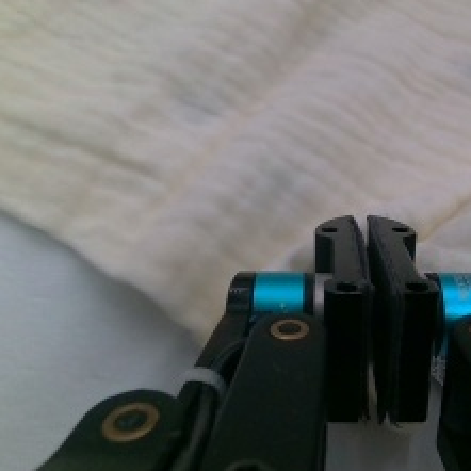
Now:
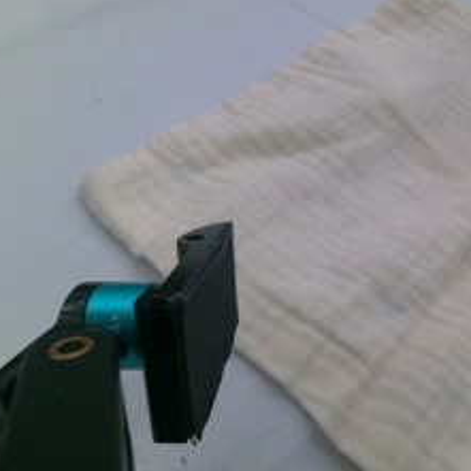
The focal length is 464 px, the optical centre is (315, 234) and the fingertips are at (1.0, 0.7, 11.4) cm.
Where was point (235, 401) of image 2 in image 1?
out of view
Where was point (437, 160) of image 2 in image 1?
out of view
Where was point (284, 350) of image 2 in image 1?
[44, 186]
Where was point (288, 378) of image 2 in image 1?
[53, 220]
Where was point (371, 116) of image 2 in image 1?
out of view
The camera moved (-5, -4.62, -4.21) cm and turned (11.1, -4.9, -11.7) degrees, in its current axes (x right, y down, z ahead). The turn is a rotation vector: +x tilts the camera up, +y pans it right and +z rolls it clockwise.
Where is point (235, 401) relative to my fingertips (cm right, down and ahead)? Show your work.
Match in image 1: out of view, so can't triangulate
Estimated depth ≈ 16.4 cm
Right of the camera = (x - centre x) * depth / focal length = (235 - 315) * 16.4 / 464 = -2.8 cm
Down from the camera = (y - centre y) * depth / focal length = (401 - 234) * 16.4 / 464 = 5.9 cm
From the fingertips = (right, down, depth) - fingertips = (-2.8, 5.9, 16.4) - (1.0, 0.7, 11.4) = (-3.8, 5.2, 5.0) cm
Between the fingers? no
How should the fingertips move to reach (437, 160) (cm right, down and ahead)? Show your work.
Match in image 1: out of view, so can't triangulate
Estimated depth ≈ 24.6 cm
Right of the camera = (x - centre x) * depth / focal length = (437 - 315) * 24.6 / 464 = 6.5 cm
Down from the camera = (y - centre y) * depth / focal length = (160 - 234) * 24.6 / 464 = -3.9 cm
From the fingertips = (right, down, depth) - fingertips = (6.5, -3.9, 24.6) - (1.0, 0.7, 11.4) = (5.5, -4.6, 13.2) cm
Between the fingers? no
